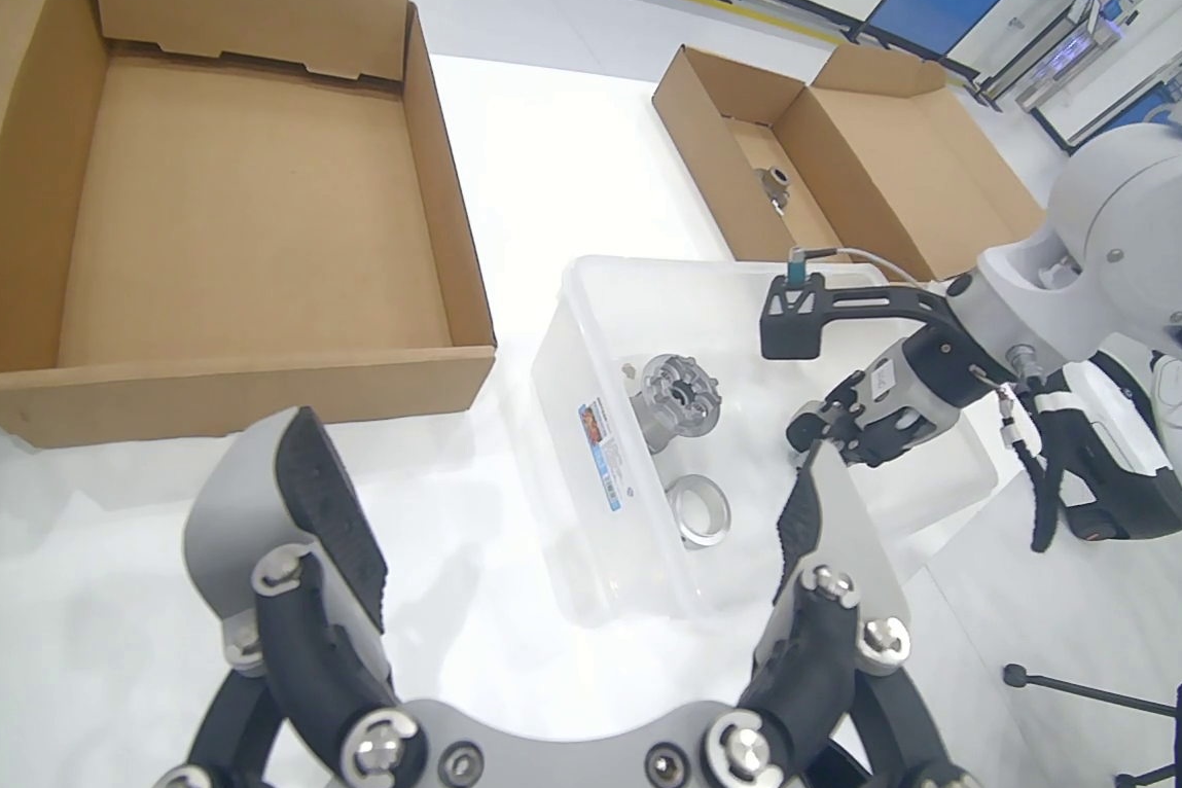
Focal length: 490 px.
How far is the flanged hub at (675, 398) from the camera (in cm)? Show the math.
Physical size ≈ 5.5 cm
Opposite edges: (659, 355), (691, 437)
Apparent size = √((691 - 659)² + (437 - 355)²) = 88 px
Depth = focal length × physical size / apparent size = 490 × 5.5 / 88 = 30.6 cm
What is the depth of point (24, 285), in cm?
21.9
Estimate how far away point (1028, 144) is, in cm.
279.4
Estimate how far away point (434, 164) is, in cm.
33.0
